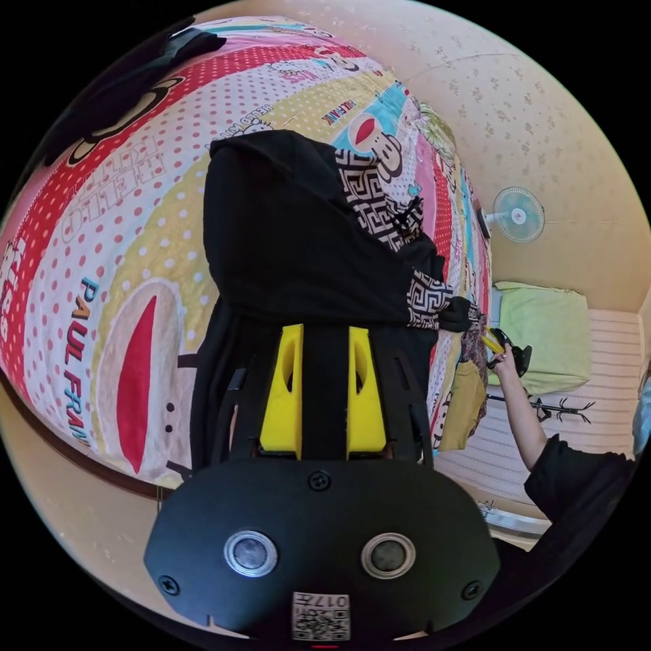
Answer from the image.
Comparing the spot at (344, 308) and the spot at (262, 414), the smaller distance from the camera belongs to the spot at (262, 414).
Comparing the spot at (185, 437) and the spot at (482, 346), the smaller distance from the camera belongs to the spot at (185, 437).
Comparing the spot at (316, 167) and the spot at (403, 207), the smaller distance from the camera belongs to the spot at (316, 167).
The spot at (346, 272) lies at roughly 204 mm from the camera.
